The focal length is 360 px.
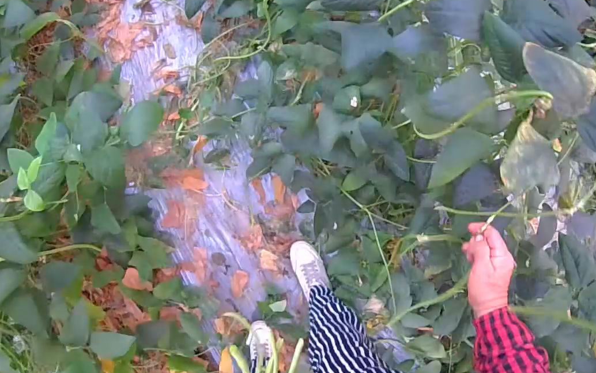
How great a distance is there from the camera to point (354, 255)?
1.044 metres

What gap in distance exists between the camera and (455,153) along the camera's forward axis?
1.780 feet

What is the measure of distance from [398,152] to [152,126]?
495mm

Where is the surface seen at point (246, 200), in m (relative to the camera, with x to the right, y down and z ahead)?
(-0.158, 0.042, 1.087)

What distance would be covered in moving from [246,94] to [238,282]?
57.5 centimetres

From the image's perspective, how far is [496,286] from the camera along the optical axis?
38.4cm

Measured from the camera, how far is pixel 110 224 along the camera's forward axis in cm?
72.4

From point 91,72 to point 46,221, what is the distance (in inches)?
20.95

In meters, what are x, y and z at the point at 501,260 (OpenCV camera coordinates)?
(0.254, 0.095, 0.388)

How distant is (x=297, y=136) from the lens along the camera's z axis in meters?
0.841

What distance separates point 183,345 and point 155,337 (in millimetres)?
89

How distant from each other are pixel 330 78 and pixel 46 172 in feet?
2.299

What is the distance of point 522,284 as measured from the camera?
1.805 feet

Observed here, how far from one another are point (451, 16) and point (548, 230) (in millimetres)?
460

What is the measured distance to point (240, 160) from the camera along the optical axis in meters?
1.059

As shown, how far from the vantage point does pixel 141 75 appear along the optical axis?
107.5cm

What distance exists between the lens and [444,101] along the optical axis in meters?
0.336

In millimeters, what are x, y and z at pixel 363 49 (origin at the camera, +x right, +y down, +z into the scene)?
(103, -229, 554)
